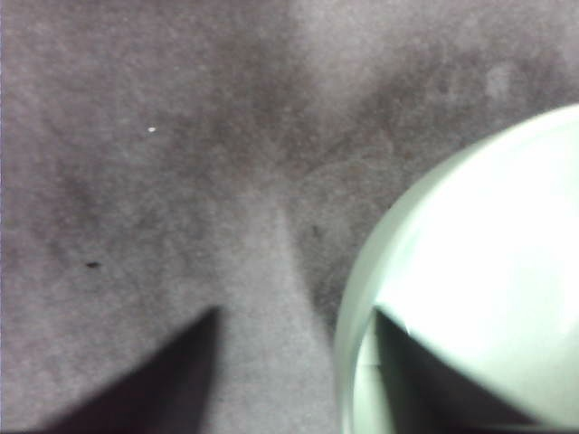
1. Compute the depth of pixel column 112, row 151 in camera coordinates. Measure in inches.
5.2
2. Which is the closer of the two, pixel column 105, row 350 or pixel column 365, row 344?
pixel column 365, row 344
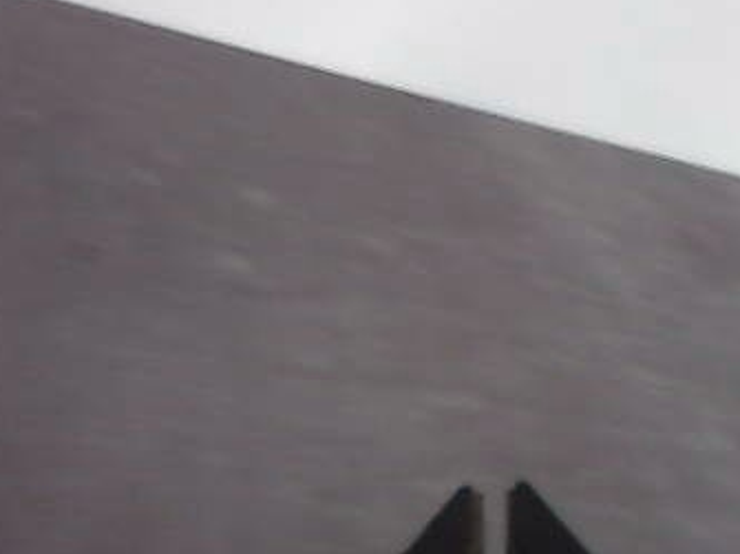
3. Compute the depth of pixel column 398, row 12 in camera coordinates. Measure in inches.
30.5
4. Which is the closer of the two, pixel column 464, row 49 or pixel column 577, row 396?
pixel column 577, row 396
